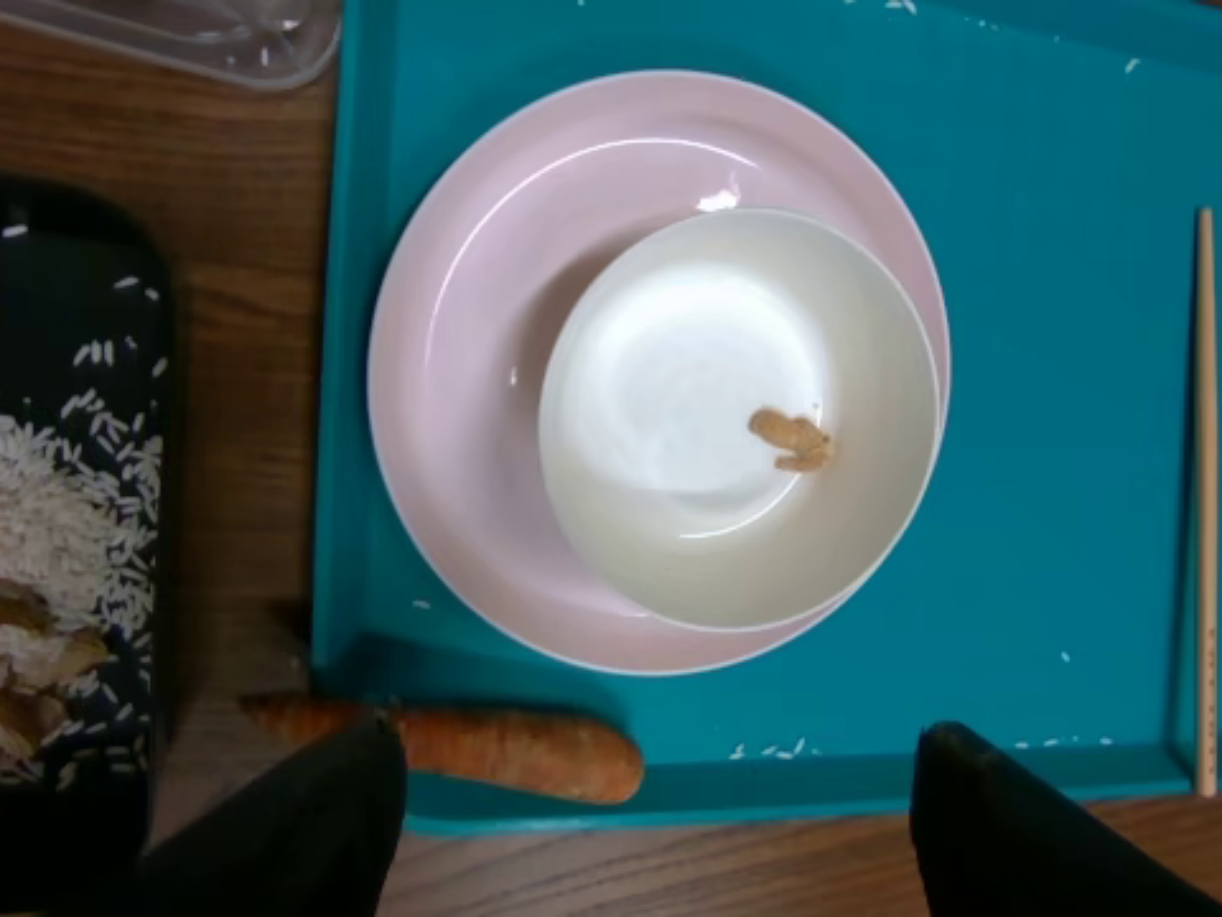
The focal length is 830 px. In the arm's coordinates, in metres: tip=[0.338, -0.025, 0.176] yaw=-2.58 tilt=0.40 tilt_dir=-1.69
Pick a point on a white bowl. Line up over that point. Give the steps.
White bowl: at (747, 317)
Spot straight below the gripper: (515, 489)
Error right in the picture ~ 0.075 m
Error up in the picture ~ 0.056 m
Picture right, in the arm's axes = (cos(yaw), sin(yaw)) = (cos(-2.58), sin(-2.58)) = (-0.846, -0.533)
Picture up, in the arm's axes = (-sin(yaw), cos(yaw)) = (0.533, -0.846)
Move = error right * picture right + error up * picture up = 0.075 * (-0.846, -0.533) + 0.056 * (0.533, -0.846) = (-0.034, -0.087) m
Target = tip + move = (0.338, -0.025) + (-0.034, -0.087) = (0.304, -0.112) m
Length of the move = sqrt((-0.034)**2 + (-0.087)**2) = 0.093 m
Already lined up (within 0.02 m)? 0.093 >= 0.02, so no
